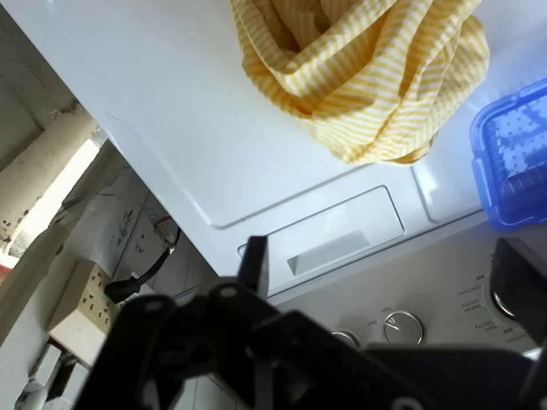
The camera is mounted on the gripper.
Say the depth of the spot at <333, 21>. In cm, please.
Approximately 38.4 cm
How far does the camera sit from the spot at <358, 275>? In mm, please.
Approximately 584 mm
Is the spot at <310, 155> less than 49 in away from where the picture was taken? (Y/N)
Y
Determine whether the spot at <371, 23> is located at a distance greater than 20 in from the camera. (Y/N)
N
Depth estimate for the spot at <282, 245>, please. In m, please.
Approximately 0.580 m
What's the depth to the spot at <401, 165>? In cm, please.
Approximately 47.1 cm
